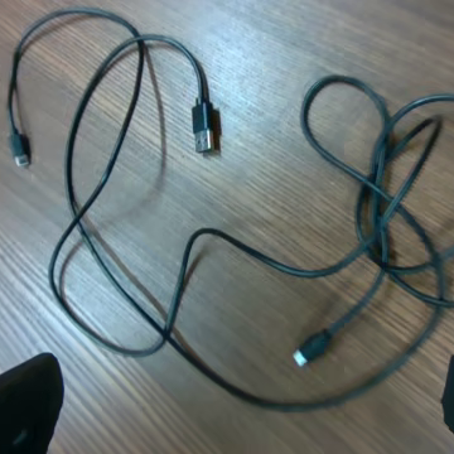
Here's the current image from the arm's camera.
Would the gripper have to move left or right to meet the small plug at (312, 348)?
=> For the small plug at (312, 348), it's right.
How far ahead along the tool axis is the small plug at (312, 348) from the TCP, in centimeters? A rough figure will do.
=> That'd be 11 centimeters.
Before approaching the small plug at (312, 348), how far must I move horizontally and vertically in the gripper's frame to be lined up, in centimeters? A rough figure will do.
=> Move the gripper 3 centimeters right and 9 centimeters down.
